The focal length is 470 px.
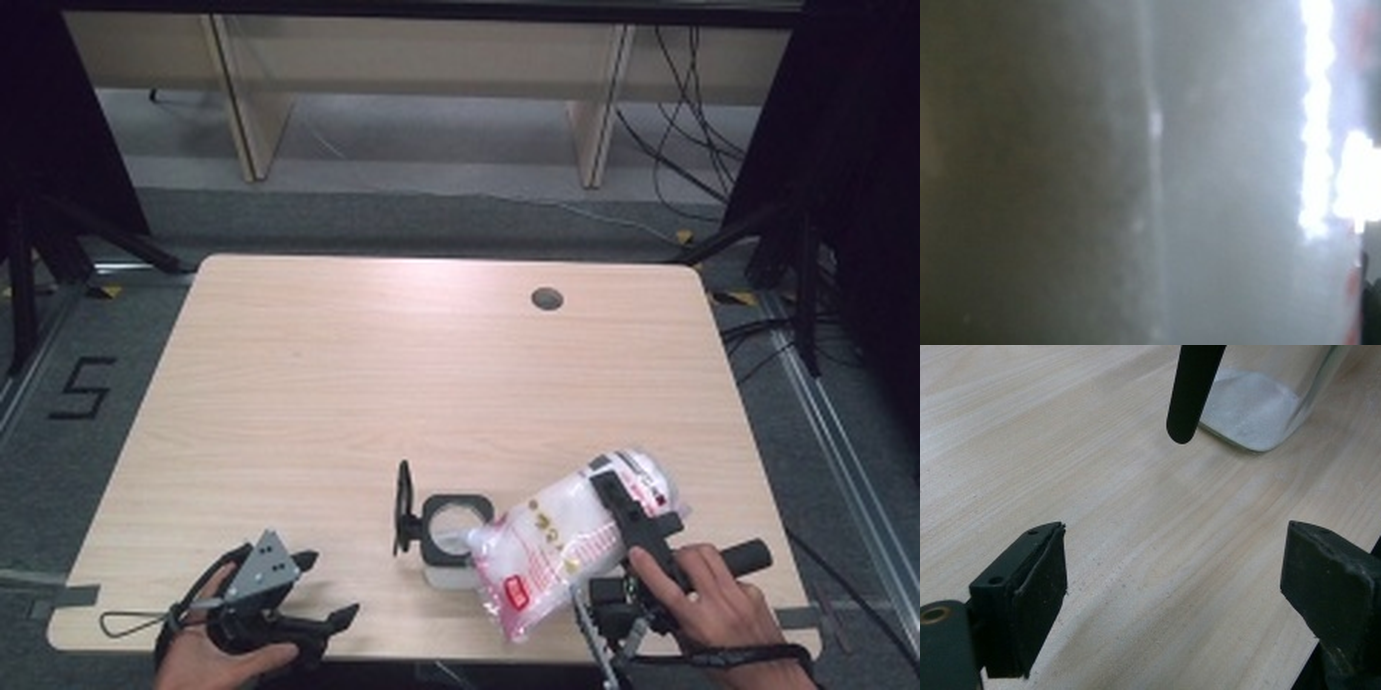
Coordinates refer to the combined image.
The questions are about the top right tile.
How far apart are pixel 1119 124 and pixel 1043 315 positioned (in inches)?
0.95

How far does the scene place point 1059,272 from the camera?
0.052m

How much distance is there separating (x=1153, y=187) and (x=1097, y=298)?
14 millimetres

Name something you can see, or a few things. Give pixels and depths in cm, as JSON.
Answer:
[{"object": "bag", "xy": [1088, 183], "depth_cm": 5.0}]

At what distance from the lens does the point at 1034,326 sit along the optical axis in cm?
5.4

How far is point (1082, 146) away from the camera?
0.160 feet

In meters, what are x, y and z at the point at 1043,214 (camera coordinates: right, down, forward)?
(-0.012, 0.004, 0.050)

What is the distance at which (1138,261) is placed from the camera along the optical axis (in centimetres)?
5.4

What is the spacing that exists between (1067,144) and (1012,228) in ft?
0.038

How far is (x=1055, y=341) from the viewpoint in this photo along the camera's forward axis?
0.055 m

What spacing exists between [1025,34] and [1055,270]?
26mm

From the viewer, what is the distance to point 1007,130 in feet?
0.156

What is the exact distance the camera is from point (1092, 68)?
0.154 feet

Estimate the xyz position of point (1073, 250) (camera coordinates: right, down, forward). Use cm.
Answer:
(-0.9, 0.9, 5.2)

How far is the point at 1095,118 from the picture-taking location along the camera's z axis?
4.8cm
